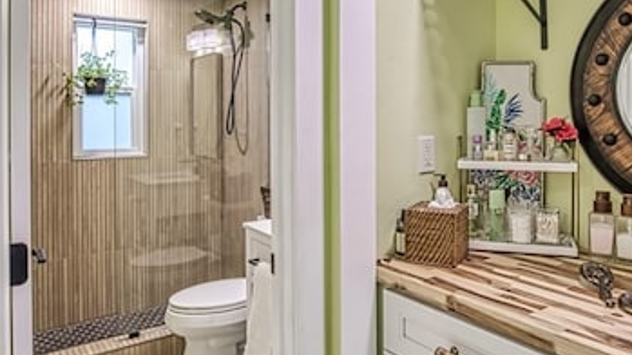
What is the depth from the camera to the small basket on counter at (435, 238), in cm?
145.0
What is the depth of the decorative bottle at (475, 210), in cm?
168.4
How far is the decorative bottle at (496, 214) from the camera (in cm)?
164.5
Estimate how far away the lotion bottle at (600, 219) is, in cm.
150.3
